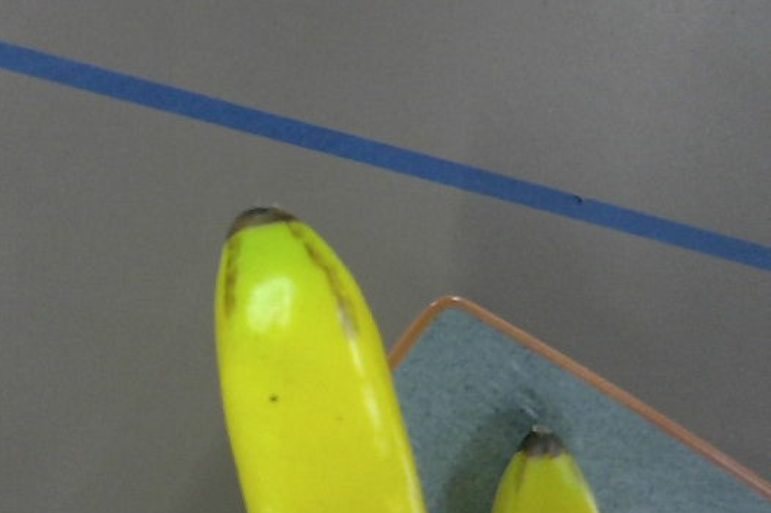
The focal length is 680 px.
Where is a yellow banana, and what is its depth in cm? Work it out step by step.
Location: (319, 442)
Edge pixels: (235, 456), (401, 423)
Size in pixels = sqrt((401 - 235)^2 + (456 - 423)^2) = 169 px
Real size ≈ 3.5 cm
Distance from the camera = focal length * real size / size in pixels = 680 * 3.5 / 169 = 14.1 cm
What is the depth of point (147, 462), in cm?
25.3
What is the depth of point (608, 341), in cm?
27.7
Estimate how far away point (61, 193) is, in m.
0.254
